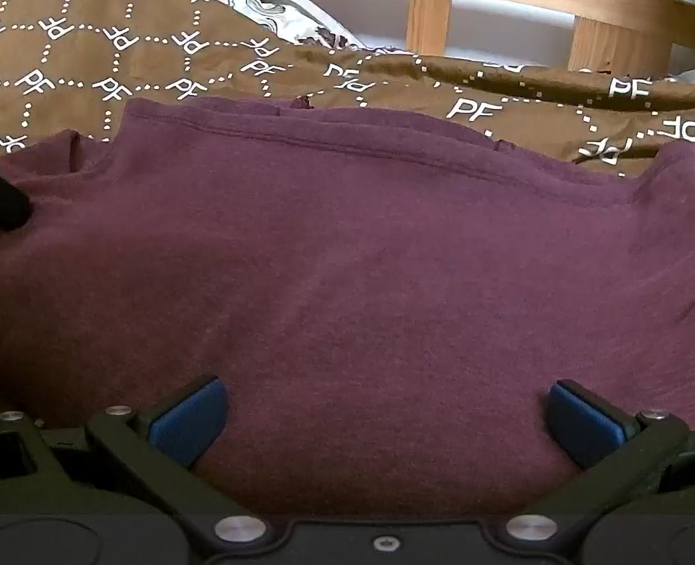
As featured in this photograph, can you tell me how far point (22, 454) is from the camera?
0.07 metres

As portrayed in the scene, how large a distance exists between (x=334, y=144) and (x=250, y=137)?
57 mm

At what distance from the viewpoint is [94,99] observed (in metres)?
0.37

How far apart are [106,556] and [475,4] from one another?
59.3 centimetres

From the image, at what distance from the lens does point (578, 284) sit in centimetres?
20.9

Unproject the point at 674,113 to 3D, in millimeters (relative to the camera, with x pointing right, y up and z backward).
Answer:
(236, 123, -290)

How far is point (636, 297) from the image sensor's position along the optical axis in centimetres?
19.5

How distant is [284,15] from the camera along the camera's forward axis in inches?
20.01

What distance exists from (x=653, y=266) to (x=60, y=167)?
0.35m

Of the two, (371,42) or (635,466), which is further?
(371,42)

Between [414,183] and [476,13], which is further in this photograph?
[476,13]

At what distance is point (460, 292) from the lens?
0.21 meters

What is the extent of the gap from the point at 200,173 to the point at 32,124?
18.4 centimetres

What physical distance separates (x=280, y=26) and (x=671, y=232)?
450mm

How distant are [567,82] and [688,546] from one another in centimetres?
36.1

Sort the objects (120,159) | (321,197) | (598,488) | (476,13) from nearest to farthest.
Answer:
(598,488)
(321,197)
(120,159)
(476,13)

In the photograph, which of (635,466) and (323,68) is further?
(323,68)

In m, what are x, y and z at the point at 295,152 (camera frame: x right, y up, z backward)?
(-0.032, 0.078, -0.292)

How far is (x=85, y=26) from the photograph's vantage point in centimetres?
38.2

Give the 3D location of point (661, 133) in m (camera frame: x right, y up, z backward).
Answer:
(0.215, 0.102, -0.282)

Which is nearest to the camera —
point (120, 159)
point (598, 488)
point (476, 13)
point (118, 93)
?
point (598, 488)

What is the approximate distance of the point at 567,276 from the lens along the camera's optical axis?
0.701 feet

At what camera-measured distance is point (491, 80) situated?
1.185 ft
